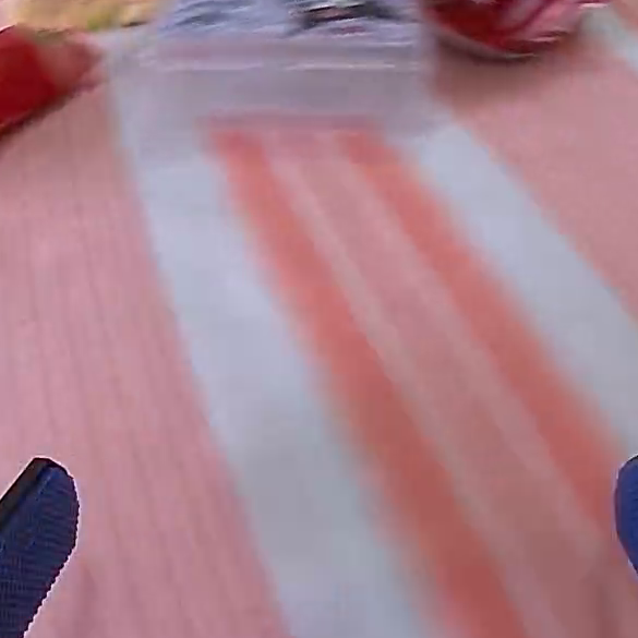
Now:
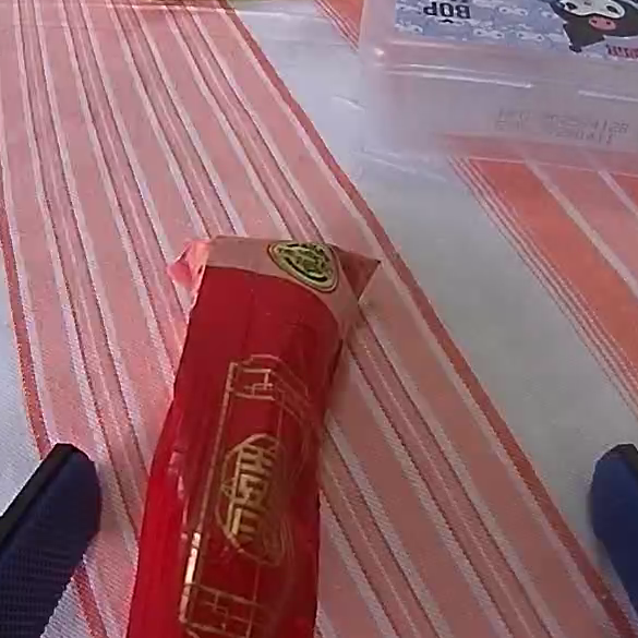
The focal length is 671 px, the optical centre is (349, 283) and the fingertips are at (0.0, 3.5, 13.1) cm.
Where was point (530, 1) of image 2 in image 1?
[279, 3]
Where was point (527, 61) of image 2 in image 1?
[255, 48]
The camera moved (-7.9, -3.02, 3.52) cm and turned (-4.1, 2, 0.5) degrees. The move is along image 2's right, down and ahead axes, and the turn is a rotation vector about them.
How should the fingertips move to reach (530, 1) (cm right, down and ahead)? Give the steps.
In image 1: (279, 3)
Lens distortion: too large to triangulate
Depth: about 15.7 cm
Right of the camera: about 4.7 cm
Down from the camera: about -7.2 cm
Offset = (right, down, depth) - fingertips = (4.7, -7.2, 15.7) - (0.0, 3.5, 13.1) = (4.7, -10.7, 2.6) cm
Would closing now pinch that exact spot? no
